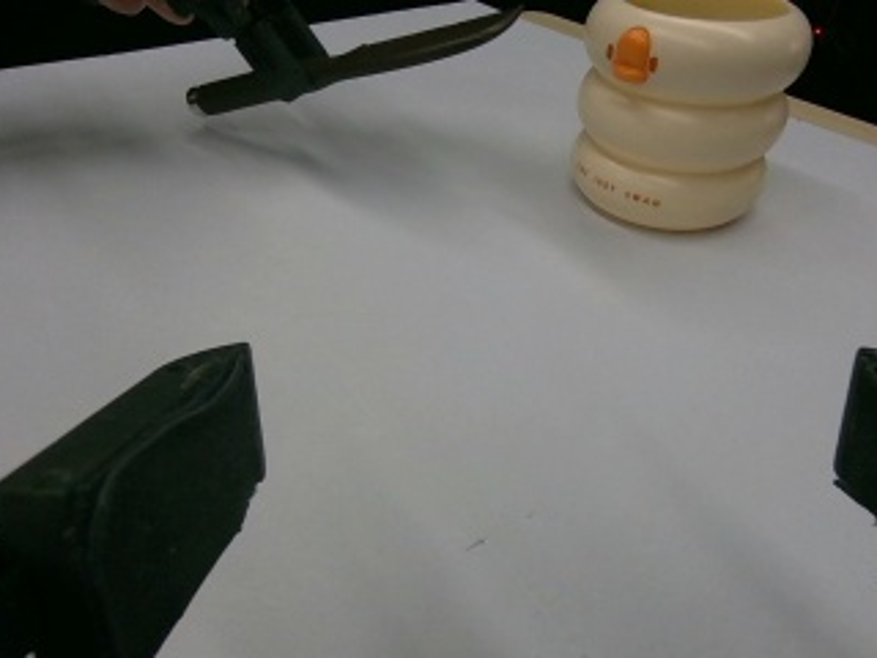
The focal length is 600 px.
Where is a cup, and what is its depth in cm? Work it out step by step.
Pixel: (686, 116)
Endpoints: (578, 102), (785, 121)
Apparent size = √((785 - 578)² + (121 - 102)²) = 208 px
Actual size ≈ 9.7 cm
Depth = focal length · actual size / apparent size = 600 · 9.7 / 208 = 28.0 cm
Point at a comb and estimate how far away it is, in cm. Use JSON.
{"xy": [371, 61], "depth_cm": 30.6}
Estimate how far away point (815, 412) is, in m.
0.215
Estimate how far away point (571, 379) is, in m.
0.225
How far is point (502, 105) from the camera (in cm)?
43.3
